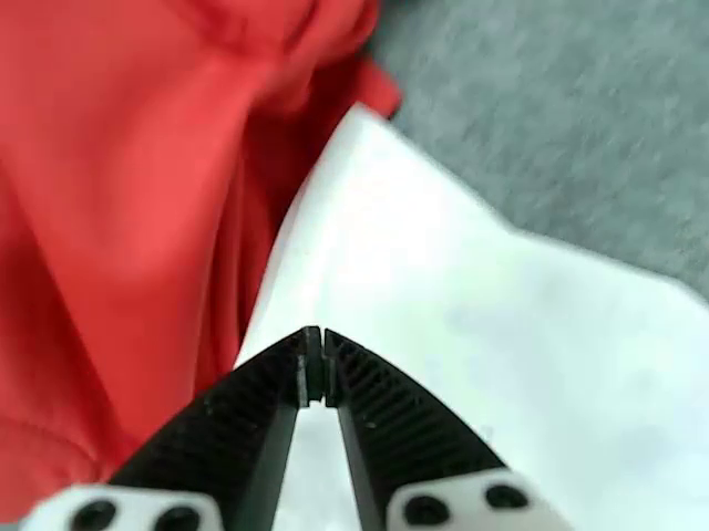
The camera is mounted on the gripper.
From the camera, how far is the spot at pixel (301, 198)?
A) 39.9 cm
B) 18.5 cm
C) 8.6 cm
B) 18.5 cm
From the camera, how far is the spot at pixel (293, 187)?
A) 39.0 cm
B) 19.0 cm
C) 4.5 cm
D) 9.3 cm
B) 19.0 cm
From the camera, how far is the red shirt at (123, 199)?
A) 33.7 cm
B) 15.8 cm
B) 15.8 cm
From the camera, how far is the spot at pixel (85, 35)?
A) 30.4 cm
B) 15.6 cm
B) 15.6 cm
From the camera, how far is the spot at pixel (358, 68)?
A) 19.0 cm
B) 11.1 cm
A) 19.0 cm
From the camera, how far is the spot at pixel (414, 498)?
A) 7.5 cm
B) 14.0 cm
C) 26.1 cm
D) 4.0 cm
A) 7.5 cm
